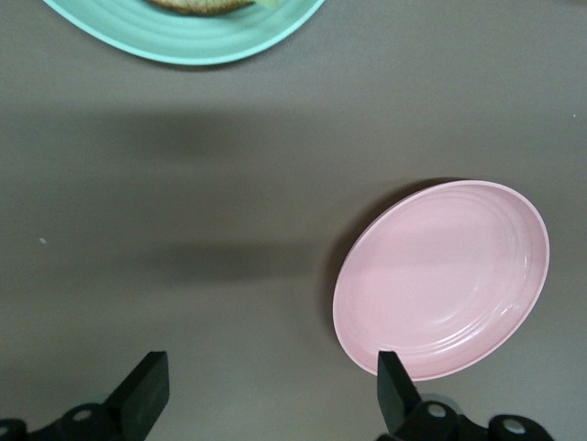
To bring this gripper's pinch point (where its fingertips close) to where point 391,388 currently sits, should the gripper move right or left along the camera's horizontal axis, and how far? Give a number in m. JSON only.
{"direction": "right", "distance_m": 0.044}

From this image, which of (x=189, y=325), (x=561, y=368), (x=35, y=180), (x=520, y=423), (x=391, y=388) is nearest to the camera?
(x=520, y=423)

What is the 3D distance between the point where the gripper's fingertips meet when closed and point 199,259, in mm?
134

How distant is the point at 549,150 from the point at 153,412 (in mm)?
338

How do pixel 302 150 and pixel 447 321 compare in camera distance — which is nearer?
pixel 302 150

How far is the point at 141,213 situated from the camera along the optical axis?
25.4 centimetres

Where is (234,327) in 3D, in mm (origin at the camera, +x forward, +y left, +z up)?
(305, 53, -88)

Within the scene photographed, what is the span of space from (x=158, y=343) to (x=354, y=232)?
0.618 ft

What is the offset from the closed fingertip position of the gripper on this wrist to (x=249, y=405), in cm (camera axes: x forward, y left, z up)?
(17.9, 3.5, -11.3)

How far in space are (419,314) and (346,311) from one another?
3.15 inches

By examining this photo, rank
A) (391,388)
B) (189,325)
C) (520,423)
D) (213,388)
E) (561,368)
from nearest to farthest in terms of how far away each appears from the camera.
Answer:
(520,423) < (391,388) < (189,325) < (213,388) < (561,368)

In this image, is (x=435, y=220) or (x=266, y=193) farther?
(x=435, y=220)

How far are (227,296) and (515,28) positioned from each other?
0.963 ft

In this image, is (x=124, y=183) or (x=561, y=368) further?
(x=561, y=368)

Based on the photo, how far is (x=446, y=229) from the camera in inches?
11.93

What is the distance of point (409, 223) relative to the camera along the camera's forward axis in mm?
294

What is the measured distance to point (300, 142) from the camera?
0.837 feet

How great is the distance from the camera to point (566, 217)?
325mm

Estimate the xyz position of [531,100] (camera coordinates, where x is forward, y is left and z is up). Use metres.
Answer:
(0.274, -0.183, 0.096)

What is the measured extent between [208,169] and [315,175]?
3.05 inches

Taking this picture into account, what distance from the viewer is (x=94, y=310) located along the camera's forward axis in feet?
0.907

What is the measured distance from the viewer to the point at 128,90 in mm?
223

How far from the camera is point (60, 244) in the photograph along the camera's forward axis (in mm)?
252

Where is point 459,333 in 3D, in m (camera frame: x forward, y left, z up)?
(0.348, -0.160, -0.108)

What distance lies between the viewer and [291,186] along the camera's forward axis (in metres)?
0.266

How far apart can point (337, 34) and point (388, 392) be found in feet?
0.697

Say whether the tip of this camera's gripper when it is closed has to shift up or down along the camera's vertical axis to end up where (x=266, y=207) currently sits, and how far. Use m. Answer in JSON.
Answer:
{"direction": "up", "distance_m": 0.075}
